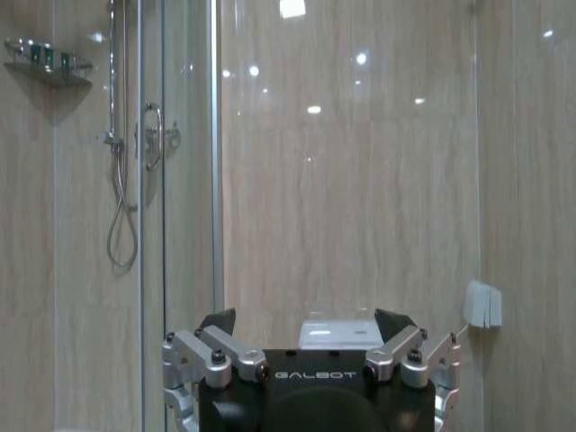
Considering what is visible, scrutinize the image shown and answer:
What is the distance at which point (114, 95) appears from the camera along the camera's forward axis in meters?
1.393

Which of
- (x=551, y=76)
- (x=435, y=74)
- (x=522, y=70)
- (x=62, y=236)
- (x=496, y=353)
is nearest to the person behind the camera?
(x=551, y=76)

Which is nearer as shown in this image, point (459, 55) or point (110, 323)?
point (459, 55)

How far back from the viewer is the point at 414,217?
1194mm

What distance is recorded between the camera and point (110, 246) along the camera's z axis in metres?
1.379

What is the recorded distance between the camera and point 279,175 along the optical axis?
50.42 inches

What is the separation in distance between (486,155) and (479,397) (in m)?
0.703

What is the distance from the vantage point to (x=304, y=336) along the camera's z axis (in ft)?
3.349

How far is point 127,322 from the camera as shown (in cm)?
135.5

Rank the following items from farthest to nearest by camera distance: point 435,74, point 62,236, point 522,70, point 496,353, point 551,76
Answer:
point 62,236
point 435,74
point 496,353
point 522,70
point 551,76

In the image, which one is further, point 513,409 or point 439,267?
point 439,267

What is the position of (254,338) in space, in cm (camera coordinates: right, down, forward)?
(-15.8, 38.5, 127.7)

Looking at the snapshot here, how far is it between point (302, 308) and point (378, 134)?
0.633 metres

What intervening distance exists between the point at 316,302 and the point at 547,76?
36.27 inches

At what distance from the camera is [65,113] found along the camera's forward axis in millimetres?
1428

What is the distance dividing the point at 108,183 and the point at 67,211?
0.776ft

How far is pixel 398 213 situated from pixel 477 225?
30.3cm

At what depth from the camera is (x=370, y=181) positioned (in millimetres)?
1224

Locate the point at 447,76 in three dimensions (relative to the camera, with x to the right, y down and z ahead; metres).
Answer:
(0.638, -0.440, 1.186)

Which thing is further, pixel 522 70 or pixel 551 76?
pixel 522 70

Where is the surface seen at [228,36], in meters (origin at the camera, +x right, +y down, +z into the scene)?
(-0.282, -0.624, 1.322)

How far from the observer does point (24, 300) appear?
1.283m

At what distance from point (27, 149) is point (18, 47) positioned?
0.326 m
